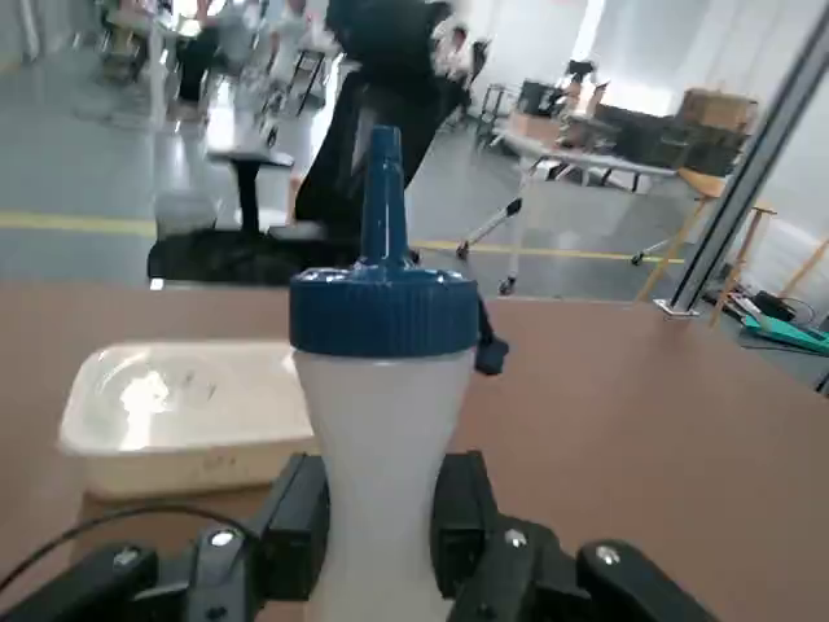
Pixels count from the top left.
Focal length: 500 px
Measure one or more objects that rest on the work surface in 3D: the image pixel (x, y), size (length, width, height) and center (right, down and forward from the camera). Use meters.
- white rectangular dish: [149, 419]; [0.159, 0.108, 0.070]; [-0.172, 0.087, 0.395] m

